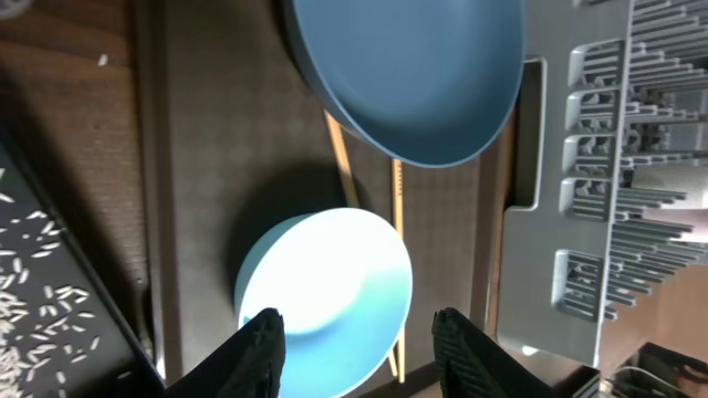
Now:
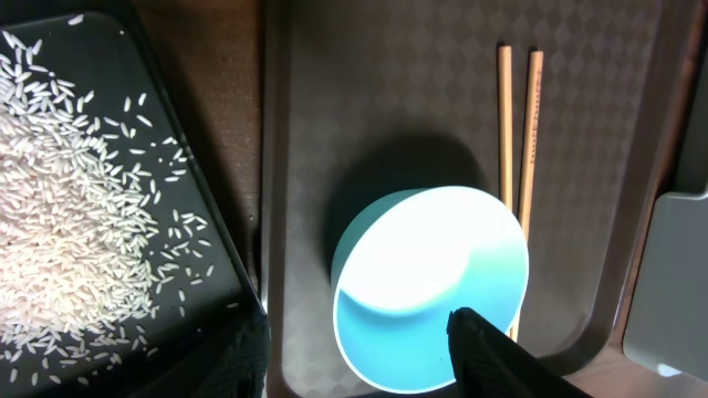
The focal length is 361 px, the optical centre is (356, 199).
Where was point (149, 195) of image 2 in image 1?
[14, 275]
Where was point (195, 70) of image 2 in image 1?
[63, 140]
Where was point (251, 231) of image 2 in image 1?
[141, 294]
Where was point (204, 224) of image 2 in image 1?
[84, 296]
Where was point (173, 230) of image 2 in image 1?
[46, 308]
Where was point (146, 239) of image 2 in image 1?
[11, 323]
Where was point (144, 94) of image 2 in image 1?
[2, 170]
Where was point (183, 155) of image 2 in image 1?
[54, 228]
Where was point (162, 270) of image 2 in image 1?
[33, 354]
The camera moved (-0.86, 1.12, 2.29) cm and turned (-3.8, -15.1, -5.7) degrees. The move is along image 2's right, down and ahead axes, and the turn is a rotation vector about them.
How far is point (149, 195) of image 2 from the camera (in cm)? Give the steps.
Match in image 1: (14, 275)
Lens distortion: small
With the camera's turn undone = (14, 275) rotated by (3.8, 15.1, 5.7) degrees = (159, 215)
Disparity in y = 215 - 195 = 20 px
Pixels from centre = 215 - 199 = 16 px
Depth = (focal length * move down - pixels from centre * move ahead) / disparity = (361 * 1.12 - 16 * 2.29) / 20 = (404.32 - 36.64) / 20 = 367.68 / 20 = 18.4 cm
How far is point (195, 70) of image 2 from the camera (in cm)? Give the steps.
Match in image 1: (63, 140)
Lens distortion: small
With the camera's turn undone = (63, 140) rotated by (3.8, 15.1, 5.7) degrees = (200, 105)
Disparity in y = 105 - 70 = 35 px
Pixels from centre = 105 - 199 = -94 px
Depth = (focal length * move down - pixels from centre * move ahead) / disparity = (361 * 1.12 - (-94) * 2.29) / 35 = (404.32 - (-215.26)) / 35 = 619.58 / 35 = 17.7 cm
